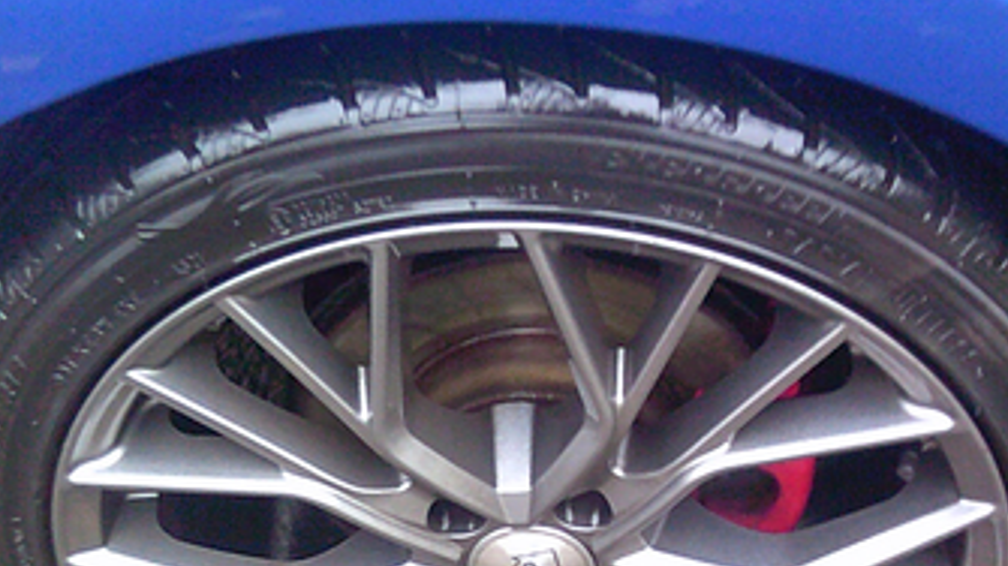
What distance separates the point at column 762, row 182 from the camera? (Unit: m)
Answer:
0.98 m
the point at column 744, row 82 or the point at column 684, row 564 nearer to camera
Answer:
the point at column 744, row 82
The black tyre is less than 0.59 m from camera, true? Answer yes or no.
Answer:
no
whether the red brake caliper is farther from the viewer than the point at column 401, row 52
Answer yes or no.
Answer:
yes
